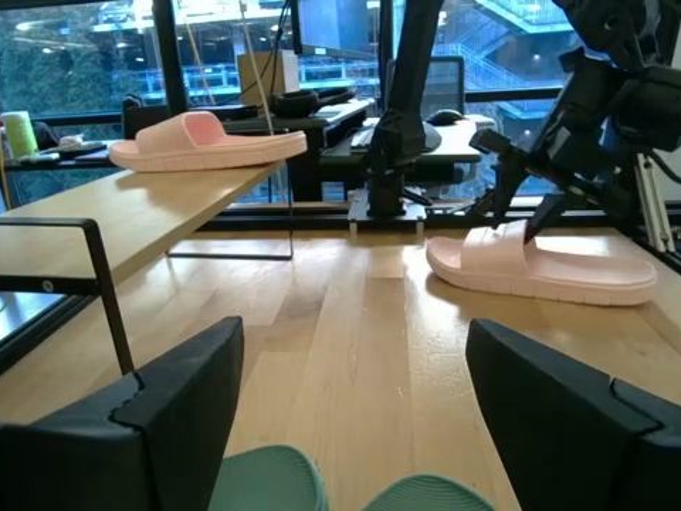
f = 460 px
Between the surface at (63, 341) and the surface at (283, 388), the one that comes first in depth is the surface at (283, 388).
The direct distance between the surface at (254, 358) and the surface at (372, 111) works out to 112.0 cm.
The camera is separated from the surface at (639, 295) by 49.7 cm.
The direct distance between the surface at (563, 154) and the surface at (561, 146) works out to 0.8 cm.
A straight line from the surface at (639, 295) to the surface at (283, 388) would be 38.6 cm long.
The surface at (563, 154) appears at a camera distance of 50.6 cm.
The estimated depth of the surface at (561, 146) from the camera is 50.5 cm.
